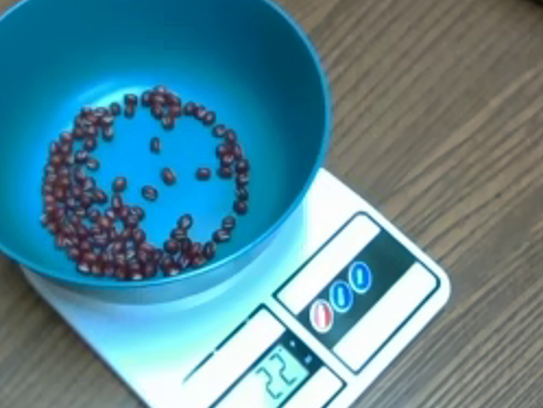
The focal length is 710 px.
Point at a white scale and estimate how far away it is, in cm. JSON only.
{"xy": [251, 358], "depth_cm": 33.7}
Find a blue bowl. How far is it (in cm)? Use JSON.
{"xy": [129, 29], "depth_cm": 35.8}
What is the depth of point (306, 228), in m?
0.361
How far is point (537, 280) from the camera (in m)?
0.366
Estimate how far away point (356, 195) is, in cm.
37.0
